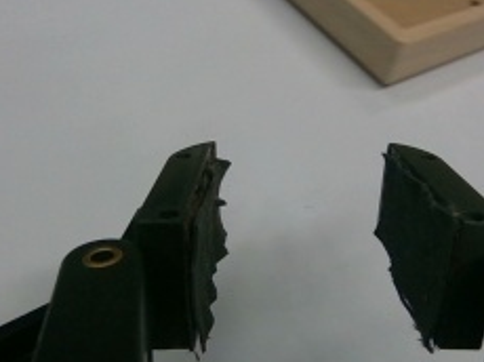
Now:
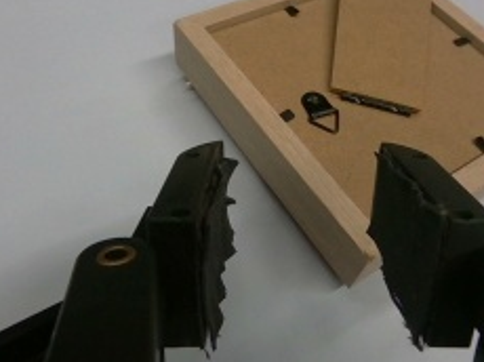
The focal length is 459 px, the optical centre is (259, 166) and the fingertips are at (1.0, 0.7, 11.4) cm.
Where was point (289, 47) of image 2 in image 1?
out of view
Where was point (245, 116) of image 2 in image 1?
out of view
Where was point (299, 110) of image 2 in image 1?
out of view
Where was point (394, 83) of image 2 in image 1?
out of view
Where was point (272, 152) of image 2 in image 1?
[336, 0]
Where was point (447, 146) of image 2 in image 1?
[451, 3]
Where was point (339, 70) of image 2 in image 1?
out of view
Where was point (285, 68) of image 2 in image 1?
out of view
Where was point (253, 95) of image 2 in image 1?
out of view
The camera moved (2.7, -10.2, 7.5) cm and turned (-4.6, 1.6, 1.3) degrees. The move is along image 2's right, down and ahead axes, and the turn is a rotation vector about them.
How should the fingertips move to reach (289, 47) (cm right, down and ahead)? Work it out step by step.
Match in image 1: out of view, so can't triangulate
Depth ~ 18.7 cm
Right of the camera = (x - centre x) * depth / focal length = (289 - 259) * 18.7 / 459 = 1.2 cm
Down from the camera = (y - centre y) * depth / focal length = (47 - 166) * 18.7 / 459 = -4.8 cm
Offset = (right, down, depth) - fingertips = (1.2, -4.8, 18.7) - (1.0, 0.7, 11.4) = (0.2, -5.5, 7.3) cm
Is that point where the fingertips would close? no
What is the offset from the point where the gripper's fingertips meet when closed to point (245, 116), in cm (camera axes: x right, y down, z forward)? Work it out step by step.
Match in image 1: out of view, so can't triangulate
Depth ~ 16.4 cm
Right of the camera = (x - centre x) * depth / focal length = (245 - 259) * 16.4 / 459 = -0.5 cm
Down from the camera = (y - centre y) * depth / focal length = (116 - 166) * 16.4 / 459 = -1.8 cm
Offset = (right, down, depth) - fingertips = (-0.5, -1.8, 16.4) - (1.0, 0.7, 11.4) = (-1.5, -2.5, 5.0) cm
Is that point where the fingertips would close? no
